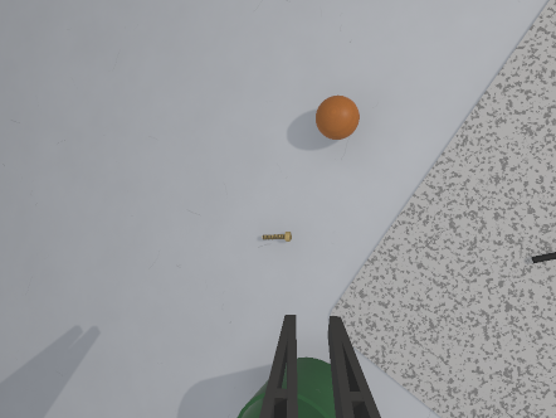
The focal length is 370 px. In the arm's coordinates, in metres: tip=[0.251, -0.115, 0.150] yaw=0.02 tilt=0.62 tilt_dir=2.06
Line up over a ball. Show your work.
Ball: at (337, 117)
Where the gripper would land if lowered vertically: (370, 262)
Gap right in the picture ≈ -0.025 m
Gap up in the picture ≈ 0.126 m
Picture right, in the arm's axes = (cos(yaw), sin(yaw)) = (cos(0.02), sin(0.02)) = (1.000, 0.020)
Picture up, in the arm's axes = (-sin(yaw), cos(yaw)) = (-0.020, 1.000)
Move = gap right × picture right + gap up × picture up = -0.025 × (1.000, 0.020) + 0.126 × (-0.020, 1.000) = (-0.028, 0.126) m
New position = tip + move = (0.251, -0.115) + (-0.028, 0.126) = (0.223, 0.011) m
Length of the move = √((-0.028)² + 0.126²) = 0.129 m
Lined up before the move (within 0.02 m)? 0.129 ≥ 0.02, so no
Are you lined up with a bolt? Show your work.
Bolt: at (284, 236)
Where the gripper would land if lowered vertically: (370, 262)
Gap right in the picture ≈ -0.080 m
Gap up in the picture ≈ 0.021 m
Picture right, in the arm's axes = (cos(yaw), sin(yaw)) = (cos(0.02), sin(0.02)) = (1.000, 0.020)
Picture up, in the arm's axes = (-sin(yaw), cos(yaw)) = (-0.020, 1.000)
Move = gap right × picture right + gap up × picture up = -0.080 × (1.000, 0.020) + 0.021 × (-0.020, 1.000) = (-0.080, 0.019) m
New position = tip + move = (0.251, -0.115) + (-0.080, 0.019) = (0.171, -0.096) m
Length of the move = √((-0.080)² + 0.019²) = 0.082 m
Lined up (within 0.02 m)? 0.082 ≥ 0.02, so no
